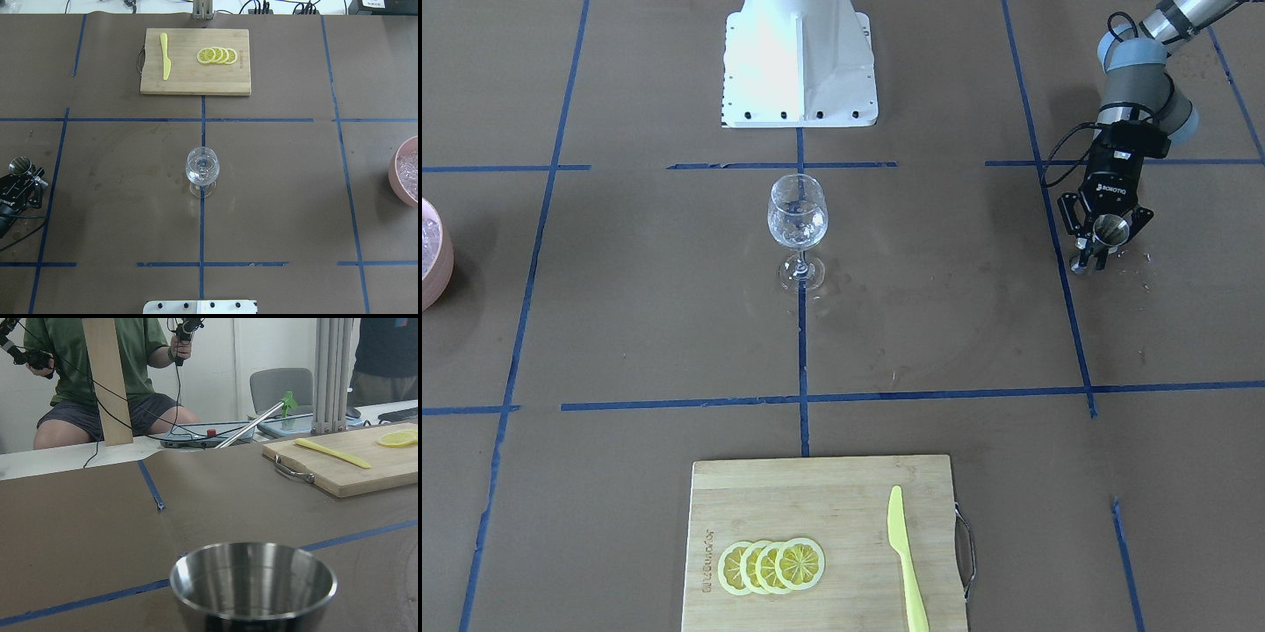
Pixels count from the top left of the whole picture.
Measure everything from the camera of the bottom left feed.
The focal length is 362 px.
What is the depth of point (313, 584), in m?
0.202
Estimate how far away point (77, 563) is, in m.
0.354
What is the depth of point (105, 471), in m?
0.618
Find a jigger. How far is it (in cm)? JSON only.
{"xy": [253, 599], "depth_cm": 21.5}
